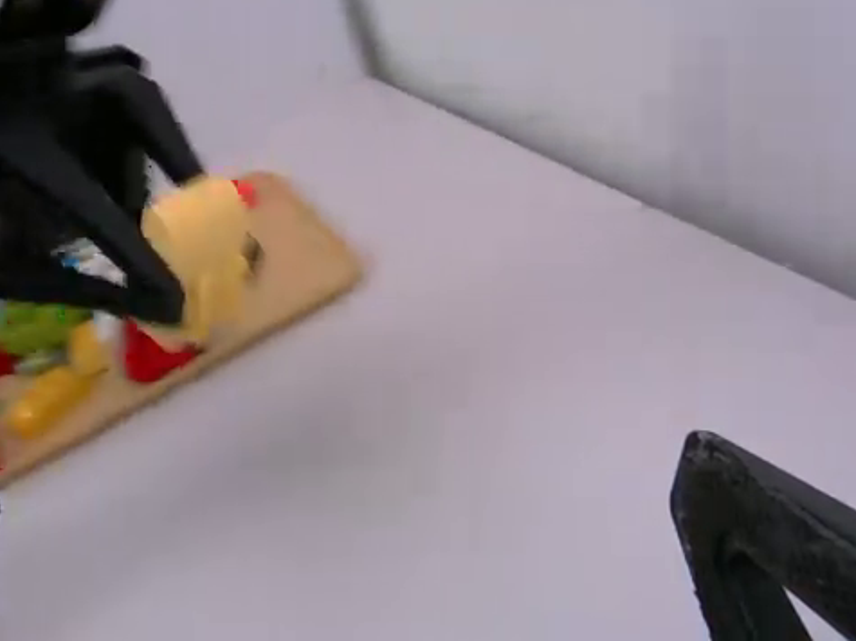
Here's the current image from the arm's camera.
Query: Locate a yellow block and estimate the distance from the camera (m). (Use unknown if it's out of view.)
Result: (199, 240), 0.225 meters
